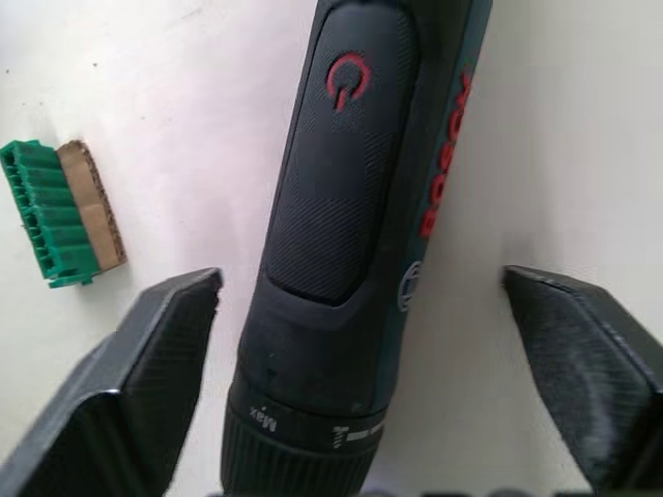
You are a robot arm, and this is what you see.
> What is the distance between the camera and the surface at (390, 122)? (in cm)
7.8 centimeters.
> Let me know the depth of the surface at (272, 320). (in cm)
8.9 centimeters.
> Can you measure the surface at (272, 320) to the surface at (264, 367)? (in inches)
0.4 inches.
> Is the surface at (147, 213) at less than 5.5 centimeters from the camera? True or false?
False.
